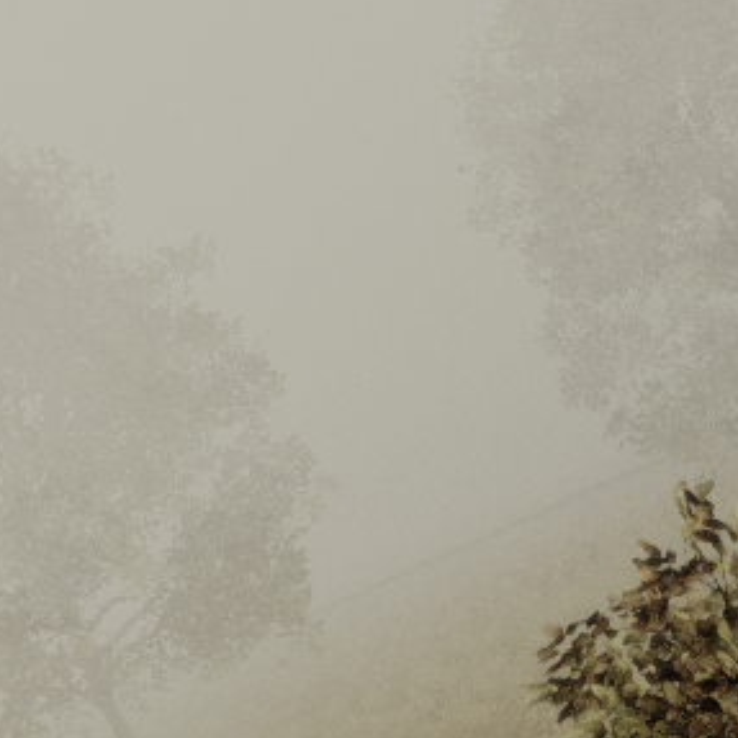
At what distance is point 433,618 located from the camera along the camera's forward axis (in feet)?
74.6

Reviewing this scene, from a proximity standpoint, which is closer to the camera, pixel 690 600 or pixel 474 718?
pixel 690 600

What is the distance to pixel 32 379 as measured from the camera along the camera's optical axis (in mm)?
23142

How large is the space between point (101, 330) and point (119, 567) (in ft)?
21.8

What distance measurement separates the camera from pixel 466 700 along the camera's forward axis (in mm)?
13242

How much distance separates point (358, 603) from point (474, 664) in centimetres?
2196

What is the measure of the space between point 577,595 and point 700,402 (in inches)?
392

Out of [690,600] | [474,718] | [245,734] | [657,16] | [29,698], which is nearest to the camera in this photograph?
[690,600]

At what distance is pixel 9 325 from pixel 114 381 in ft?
10.1

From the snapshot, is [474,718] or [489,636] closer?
[474,718]

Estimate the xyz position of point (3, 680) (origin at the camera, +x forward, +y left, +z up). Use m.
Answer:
(15.26, 6.92, -5.98)

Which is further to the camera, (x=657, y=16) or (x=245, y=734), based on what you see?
(x=657, y=16)

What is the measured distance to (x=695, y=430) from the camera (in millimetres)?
26302

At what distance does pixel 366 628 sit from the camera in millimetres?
27346

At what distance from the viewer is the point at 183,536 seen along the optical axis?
69.0ft

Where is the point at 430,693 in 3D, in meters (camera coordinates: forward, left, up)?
(14.24, -1.11, -5.90)

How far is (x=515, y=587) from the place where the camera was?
2232 centimetres

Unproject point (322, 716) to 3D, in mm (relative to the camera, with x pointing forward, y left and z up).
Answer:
(16203, 948, -7175)

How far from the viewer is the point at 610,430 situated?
25103mm

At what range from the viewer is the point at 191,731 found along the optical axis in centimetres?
2352

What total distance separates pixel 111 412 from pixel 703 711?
20.5m

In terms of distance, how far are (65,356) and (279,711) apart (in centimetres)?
1082

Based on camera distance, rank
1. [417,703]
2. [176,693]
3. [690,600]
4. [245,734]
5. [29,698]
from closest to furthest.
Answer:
[690,600] < [417,703] < [29,698] < [245,734] < [176,693]
